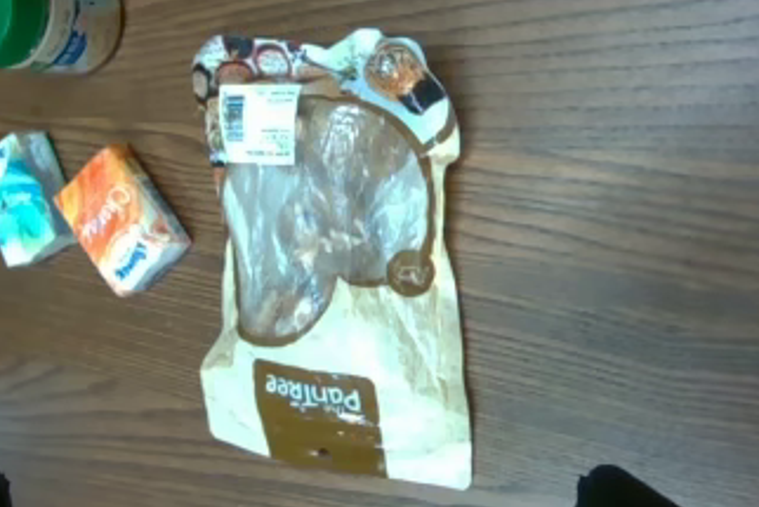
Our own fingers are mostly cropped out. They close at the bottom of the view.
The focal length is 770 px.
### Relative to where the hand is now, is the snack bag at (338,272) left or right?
Right.

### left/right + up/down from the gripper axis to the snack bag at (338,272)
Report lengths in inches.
Right 0.5 inches and down 4.1 inches.

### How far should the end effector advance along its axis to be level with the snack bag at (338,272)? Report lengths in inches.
10.1 inches.

